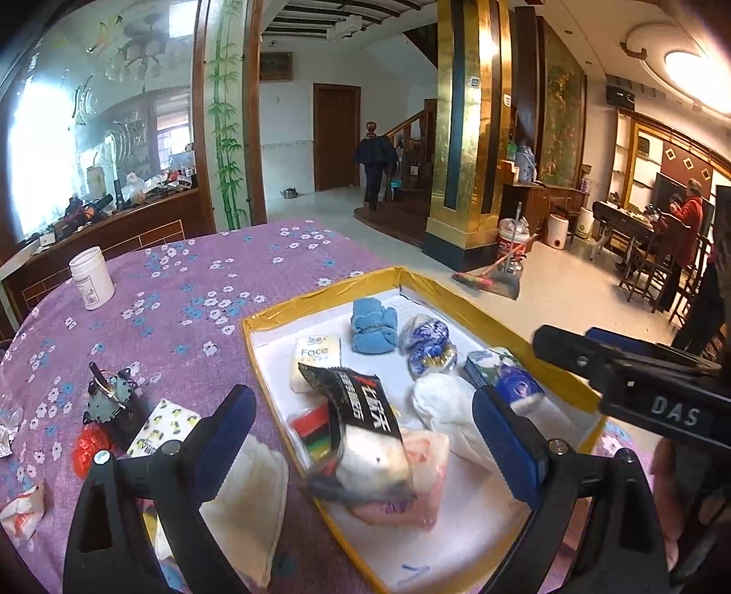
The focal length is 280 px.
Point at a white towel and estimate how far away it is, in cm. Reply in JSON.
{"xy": [245, 516], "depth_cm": 14.3}
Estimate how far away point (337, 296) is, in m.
0.351
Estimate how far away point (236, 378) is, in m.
0.272
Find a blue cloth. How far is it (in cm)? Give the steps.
Position in the image: (374, 324)
Endpoints: (374, 298), (374, 353)
Size in pixels = 353 - 298 = 55 px
Actual size ≈ 5.9 cm
Depth = focal length * actual size / size in pixels = 280 * 5.9 / 55 = 30.0 cm
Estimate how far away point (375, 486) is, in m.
0.140
